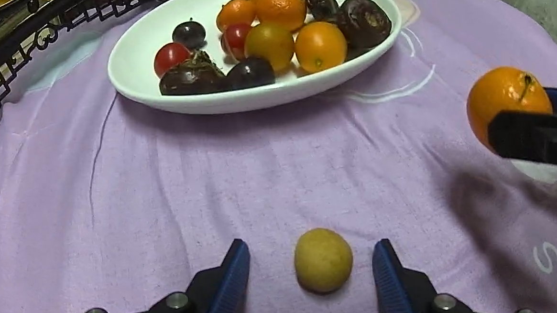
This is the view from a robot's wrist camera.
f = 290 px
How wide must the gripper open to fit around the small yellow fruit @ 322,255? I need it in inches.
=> Approx. 0.9 inches.
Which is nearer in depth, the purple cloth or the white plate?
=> The purple cloth.
